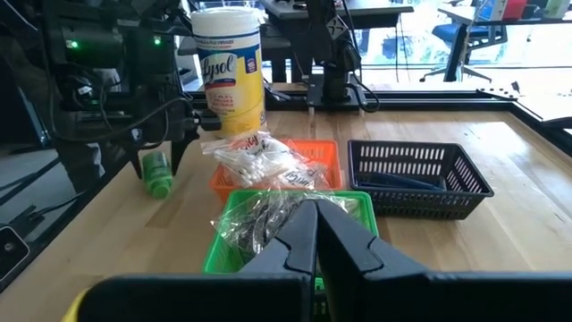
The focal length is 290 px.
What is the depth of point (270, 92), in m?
0.636
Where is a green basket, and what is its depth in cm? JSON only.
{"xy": [223, 262], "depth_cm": 27.1}
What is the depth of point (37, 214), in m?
0.339
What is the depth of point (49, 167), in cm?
187.1
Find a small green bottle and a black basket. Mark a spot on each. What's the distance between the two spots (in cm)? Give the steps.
Small green bottle: at (157, 175), depth ≈ 41.2 cm
Black basket: at (433, 164), depth ≈ 41.3 cm
Gap across the image ≈ 39.6 cm
Depth gap = 41.3 - 41.2 = 0.1 cm
Straight-line distance = √(gap across the image² + depth gap²) = √(39.6² + 0.1²) = 39.6 cm
